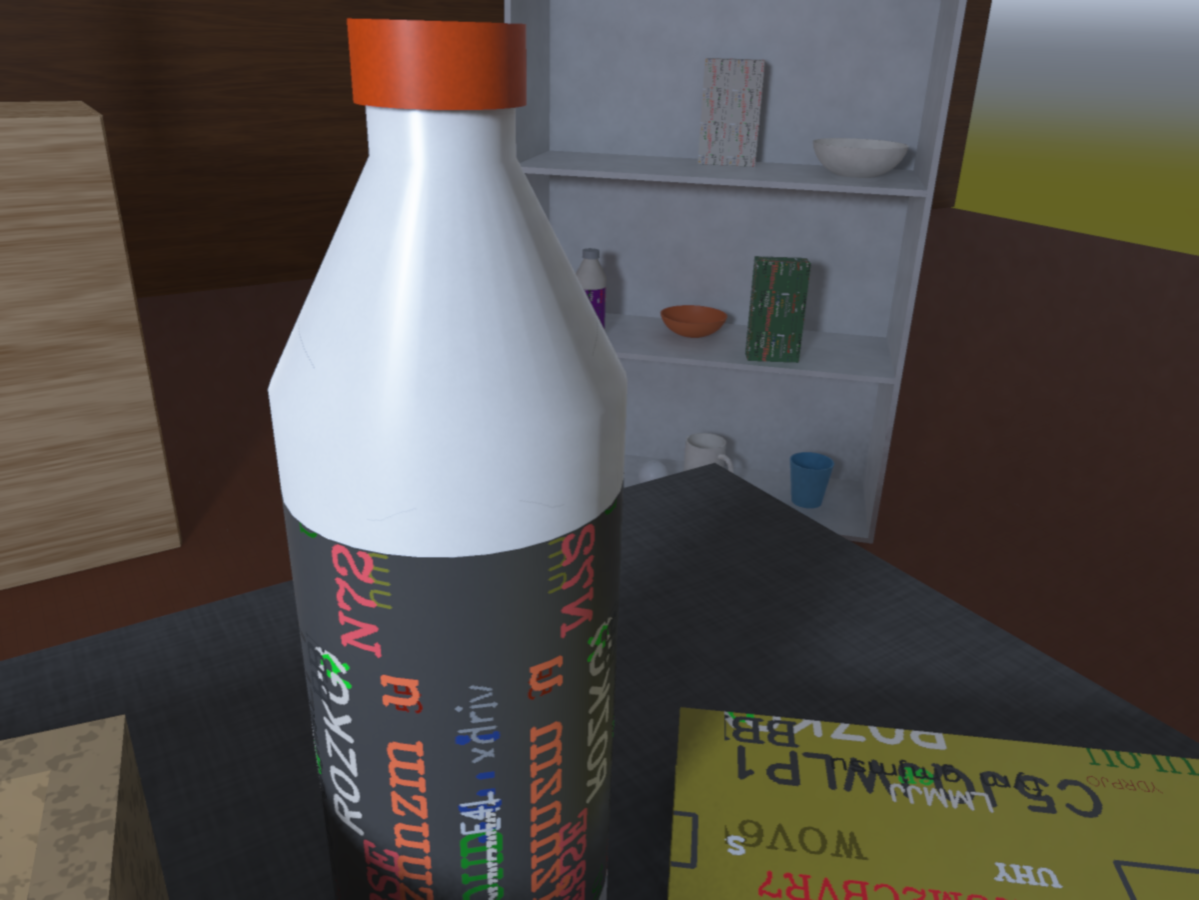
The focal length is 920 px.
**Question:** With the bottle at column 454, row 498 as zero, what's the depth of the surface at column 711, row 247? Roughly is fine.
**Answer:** Approximately 156 cm.

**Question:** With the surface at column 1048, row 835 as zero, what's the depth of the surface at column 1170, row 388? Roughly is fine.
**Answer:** Approximately 217 cm.

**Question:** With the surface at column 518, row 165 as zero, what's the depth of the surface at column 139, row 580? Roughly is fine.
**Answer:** Approximately 130 cm.

